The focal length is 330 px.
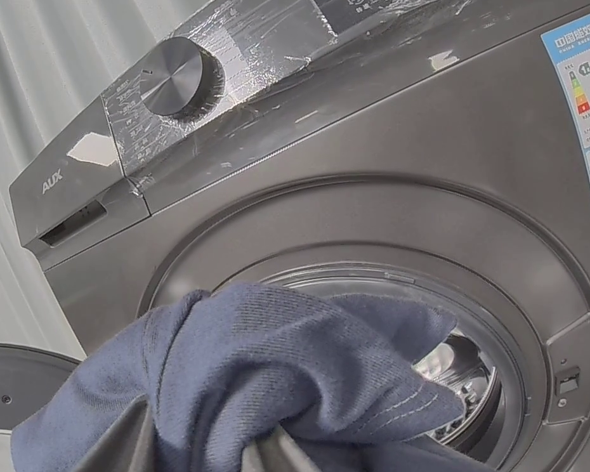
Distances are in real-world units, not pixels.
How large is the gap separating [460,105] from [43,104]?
1157 mm

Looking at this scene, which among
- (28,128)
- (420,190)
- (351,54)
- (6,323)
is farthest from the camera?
(6,323)

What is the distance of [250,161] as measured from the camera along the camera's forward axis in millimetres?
230

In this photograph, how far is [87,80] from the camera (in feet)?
2.57

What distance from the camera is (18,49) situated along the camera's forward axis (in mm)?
776

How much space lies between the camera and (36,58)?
0.78 m

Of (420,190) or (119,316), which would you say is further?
(119,316)

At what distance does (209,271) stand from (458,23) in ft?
0.84

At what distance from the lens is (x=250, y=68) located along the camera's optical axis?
0.671ft

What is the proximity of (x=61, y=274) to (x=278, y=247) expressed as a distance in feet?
0.88

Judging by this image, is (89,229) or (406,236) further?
(89,229)

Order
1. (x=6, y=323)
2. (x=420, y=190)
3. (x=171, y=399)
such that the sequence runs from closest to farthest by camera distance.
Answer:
1. (x=171, y=399)
2. (x=420, y=190)
3. (x=6, y=323)

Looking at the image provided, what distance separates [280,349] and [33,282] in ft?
4.68

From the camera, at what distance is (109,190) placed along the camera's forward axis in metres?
0.26

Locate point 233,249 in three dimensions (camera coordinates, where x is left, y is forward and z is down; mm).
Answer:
(50, 267, 11)

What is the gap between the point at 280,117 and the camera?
0.21 metres

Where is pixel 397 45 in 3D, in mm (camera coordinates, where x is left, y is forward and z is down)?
(-67, 187, -112)

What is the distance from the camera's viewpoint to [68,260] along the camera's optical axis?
0.31 meters

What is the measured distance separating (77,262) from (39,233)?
0.06 metres

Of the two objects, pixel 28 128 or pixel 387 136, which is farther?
pixel 28 128

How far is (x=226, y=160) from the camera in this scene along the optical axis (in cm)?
23.3

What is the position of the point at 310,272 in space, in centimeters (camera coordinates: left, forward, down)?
(-1.2, 25.7, 2.8)

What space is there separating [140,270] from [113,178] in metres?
0.09
